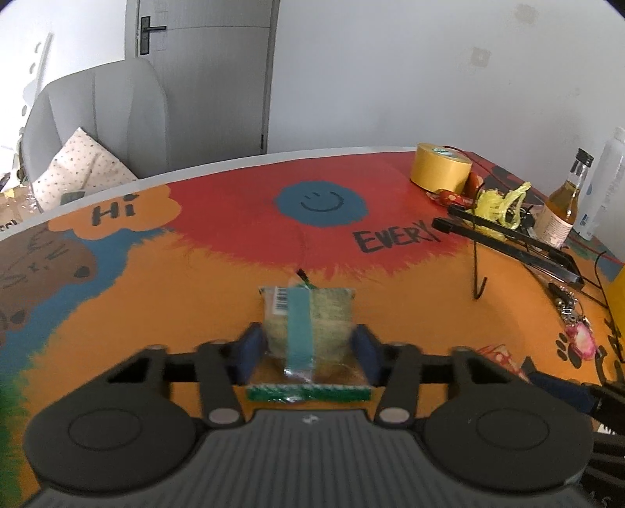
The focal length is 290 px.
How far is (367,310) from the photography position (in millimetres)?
195

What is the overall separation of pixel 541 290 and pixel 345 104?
107.5 cm

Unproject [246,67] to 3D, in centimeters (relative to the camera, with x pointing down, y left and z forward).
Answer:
(-115.8, 38.0, 142.7)

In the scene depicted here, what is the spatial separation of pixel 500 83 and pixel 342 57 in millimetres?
702

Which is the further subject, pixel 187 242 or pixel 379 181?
pixel 379 181

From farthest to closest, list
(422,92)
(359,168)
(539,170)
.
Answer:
(422,92)
(539,170)
(359,168)

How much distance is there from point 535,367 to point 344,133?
1.14 meters

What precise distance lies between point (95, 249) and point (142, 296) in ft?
0.28

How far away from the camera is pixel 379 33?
0.77 metres

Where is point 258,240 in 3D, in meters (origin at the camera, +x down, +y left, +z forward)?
(-0.017, 0.043, 0.238)

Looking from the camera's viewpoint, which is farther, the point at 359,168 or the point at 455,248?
the point at 359,168

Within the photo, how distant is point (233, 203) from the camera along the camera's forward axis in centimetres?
27.8

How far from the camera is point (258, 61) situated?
56.47 inches

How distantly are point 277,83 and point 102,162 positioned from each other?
122.7 cm

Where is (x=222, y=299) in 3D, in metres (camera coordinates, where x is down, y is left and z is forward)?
(0.025, 0.059, 0.188)

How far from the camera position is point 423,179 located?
13.80 inches

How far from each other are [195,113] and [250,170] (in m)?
1.49

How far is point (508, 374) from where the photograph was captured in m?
0.07

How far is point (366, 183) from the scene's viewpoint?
34.6 centimetres

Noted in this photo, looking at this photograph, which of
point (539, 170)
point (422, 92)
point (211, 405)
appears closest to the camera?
point (211, 405)

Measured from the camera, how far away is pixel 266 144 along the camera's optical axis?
1.83 meters

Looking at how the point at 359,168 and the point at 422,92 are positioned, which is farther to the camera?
the point at 422,92

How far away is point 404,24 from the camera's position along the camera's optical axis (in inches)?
26.30
